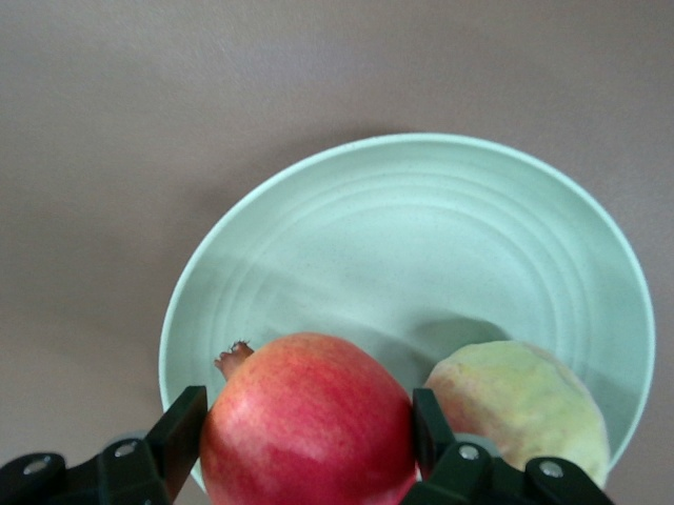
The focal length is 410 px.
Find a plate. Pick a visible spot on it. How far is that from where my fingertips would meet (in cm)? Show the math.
Where the fingertips would meet: pixel (312, 402), depth: about 16.4 cm
Plate: pixel (421, 230), depth: about 19.1 cm
Ahead = object depth - fingertip depth = 19.1 - 16.4 = 2.7 cm
Right of the fingertips: about 4.9 cm
Down from the fingertips: about -7.1 cm
Total distance = sqrt(ahead^2 + right^2 + down^2) = sqrt(2.7^2 + 4.9^2 + (-7.1)^2) = 9.0 cm
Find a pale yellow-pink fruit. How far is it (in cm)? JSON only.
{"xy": [516, 405], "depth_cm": 15.6}
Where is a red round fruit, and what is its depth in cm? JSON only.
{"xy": [312, 421], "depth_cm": 12.1}
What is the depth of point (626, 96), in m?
0.183
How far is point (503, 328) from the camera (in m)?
0.205
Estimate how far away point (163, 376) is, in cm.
18.0
